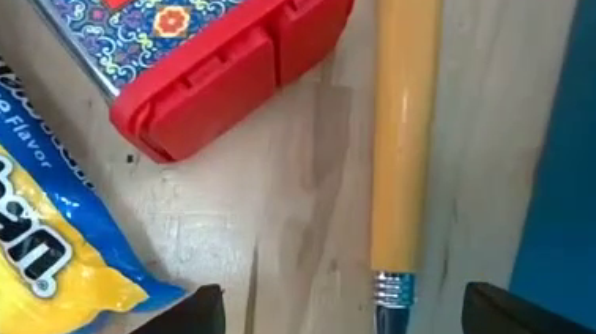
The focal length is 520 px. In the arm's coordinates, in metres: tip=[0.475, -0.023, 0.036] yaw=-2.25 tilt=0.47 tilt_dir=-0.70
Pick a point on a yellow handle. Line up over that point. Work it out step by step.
Yellow handle: pixel (398, 134)
Spot straight below the gripper: (342, 305)
Error right in the image ~ 0.015 m
Error up in the image ~ 0.050 m
Image right, in the arm's axes = (cos(yaw), sin(yaw)) = (cos(-2.25), sin(-2.25)) = (-0.628, -0.778)
Image up, in the arm's axes = (-sin(yaw), cos(yaw)) = (0.778, -0.628)
Move = error right * image right + error up * image up = 0.015 * (-0.628, -0.778) + 0.050 * (0.778, -0.628) = (0.029, -0.043) m
Goal = tip + move = (0.475, -0.023) + (0.029, -0.043) = (0.504, -0.066) m
Length of the move = sqrt(0.029**2 + (-0.043)**2) = 0.052 m
Lined up to begin with (within 0.02 m)? 0.052 >= 0.02, so no
